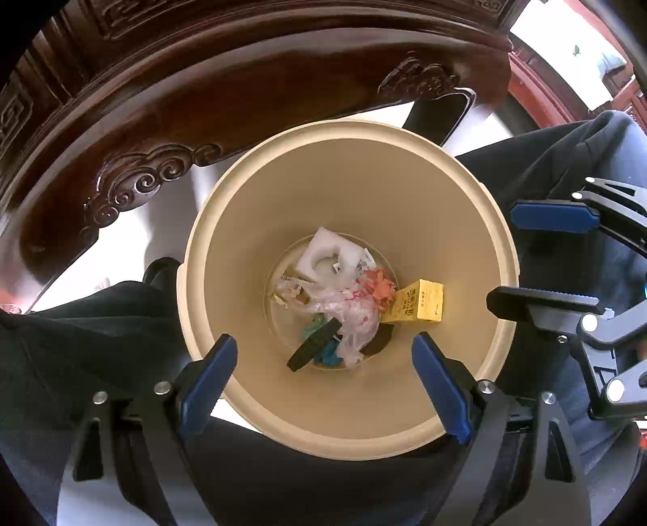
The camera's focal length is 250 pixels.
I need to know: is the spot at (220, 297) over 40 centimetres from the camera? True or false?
false

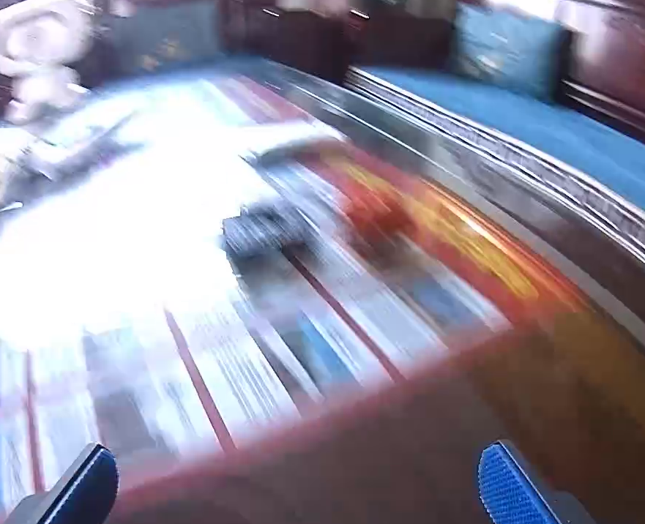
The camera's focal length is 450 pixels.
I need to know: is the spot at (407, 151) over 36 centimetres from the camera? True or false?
true

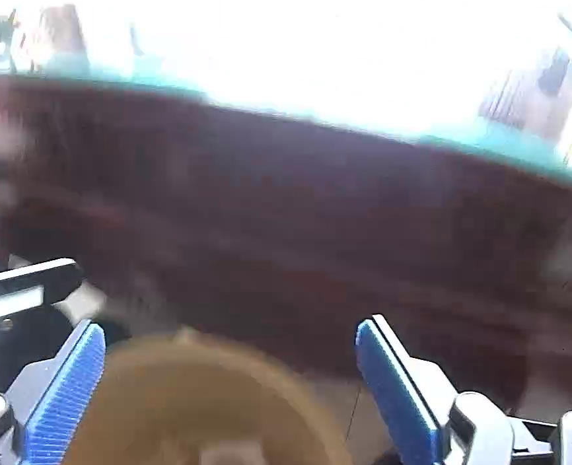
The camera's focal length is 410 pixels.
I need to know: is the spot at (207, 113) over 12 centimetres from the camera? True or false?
true

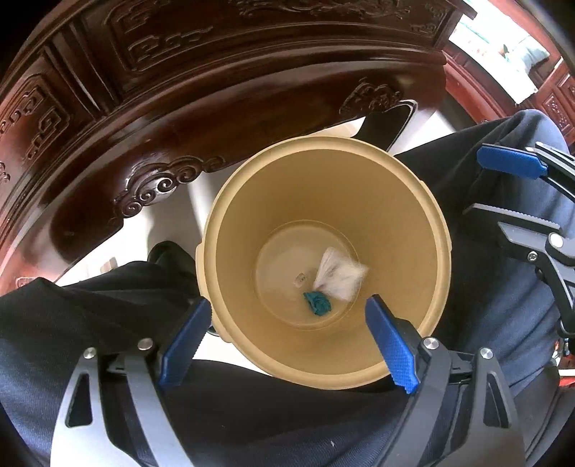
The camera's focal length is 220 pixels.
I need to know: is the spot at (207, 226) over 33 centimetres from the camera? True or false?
false

